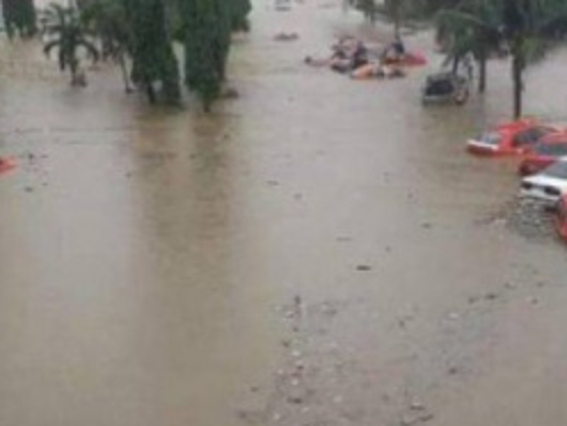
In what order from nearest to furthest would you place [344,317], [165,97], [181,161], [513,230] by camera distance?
[344,317] → [513,230] → [181,161] → [165,97]

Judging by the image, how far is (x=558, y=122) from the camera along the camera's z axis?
33.0 meters

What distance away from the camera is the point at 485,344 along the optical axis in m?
14.5

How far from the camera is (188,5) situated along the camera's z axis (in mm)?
36327

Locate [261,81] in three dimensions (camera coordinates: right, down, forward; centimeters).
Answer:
(-92, -556, 4432)

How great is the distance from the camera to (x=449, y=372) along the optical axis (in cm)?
1359

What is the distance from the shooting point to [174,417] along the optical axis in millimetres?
12530

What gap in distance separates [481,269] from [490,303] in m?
1.77

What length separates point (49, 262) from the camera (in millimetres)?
18981

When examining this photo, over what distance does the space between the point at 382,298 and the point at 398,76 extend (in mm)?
28438

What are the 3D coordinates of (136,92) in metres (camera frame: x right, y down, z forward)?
(-5.74, -4.67, 40.78)

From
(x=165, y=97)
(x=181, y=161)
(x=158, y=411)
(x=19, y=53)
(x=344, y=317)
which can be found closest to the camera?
(x=158, y=411)

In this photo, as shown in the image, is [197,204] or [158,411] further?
[197,204]

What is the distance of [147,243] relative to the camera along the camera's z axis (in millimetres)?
20009

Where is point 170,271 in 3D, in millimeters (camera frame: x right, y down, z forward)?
(-1962, 1008, 18264)

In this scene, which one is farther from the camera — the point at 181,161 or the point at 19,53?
the point at 19,53

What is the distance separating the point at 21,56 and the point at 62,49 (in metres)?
15.1

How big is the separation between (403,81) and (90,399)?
31.5 m

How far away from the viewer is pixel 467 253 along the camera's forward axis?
1879 cm

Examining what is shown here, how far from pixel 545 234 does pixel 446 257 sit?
2.39 m

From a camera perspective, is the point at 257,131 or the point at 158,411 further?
the point at 257,131

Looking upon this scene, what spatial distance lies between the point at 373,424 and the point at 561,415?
217cm

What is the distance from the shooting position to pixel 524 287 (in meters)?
16.8
